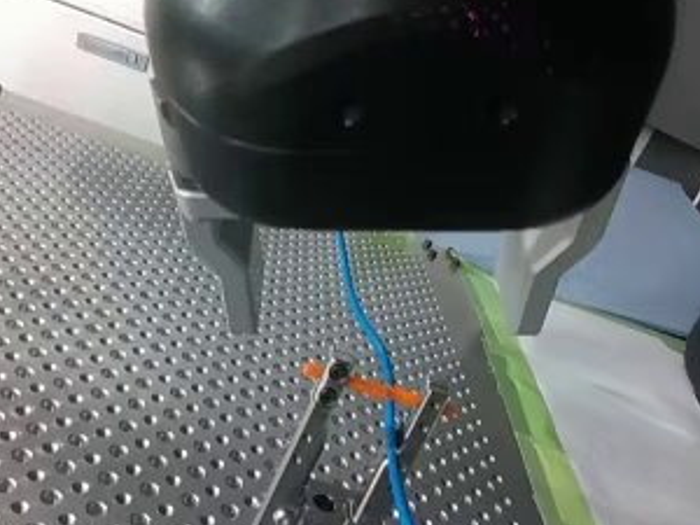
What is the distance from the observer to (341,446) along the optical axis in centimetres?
42.1

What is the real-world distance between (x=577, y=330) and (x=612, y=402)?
5.86 inches

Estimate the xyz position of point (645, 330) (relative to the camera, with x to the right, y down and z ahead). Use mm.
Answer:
(371, 86, 904)

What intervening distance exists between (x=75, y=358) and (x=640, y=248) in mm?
908

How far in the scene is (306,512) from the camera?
18.3 cm

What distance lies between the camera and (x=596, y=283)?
962mm

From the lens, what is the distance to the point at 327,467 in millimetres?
400

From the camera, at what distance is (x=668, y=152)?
1.373m

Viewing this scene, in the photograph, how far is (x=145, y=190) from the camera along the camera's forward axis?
2.171 feet

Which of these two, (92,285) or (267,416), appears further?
(92,285)

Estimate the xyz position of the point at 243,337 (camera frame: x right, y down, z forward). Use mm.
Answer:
(-74, 52, 492)

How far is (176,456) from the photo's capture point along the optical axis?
366mm

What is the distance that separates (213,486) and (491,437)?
224mm

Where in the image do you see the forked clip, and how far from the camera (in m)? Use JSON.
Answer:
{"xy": [309, 444], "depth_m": 0.174}

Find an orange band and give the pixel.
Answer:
(365,388)

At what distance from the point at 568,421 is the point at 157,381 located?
33.8 cm

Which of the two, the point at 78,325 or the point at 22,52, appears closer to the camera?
the point at 78,325

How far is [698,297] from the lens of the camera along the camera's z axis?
3.341 ft

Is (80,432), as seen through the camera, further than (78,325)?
No
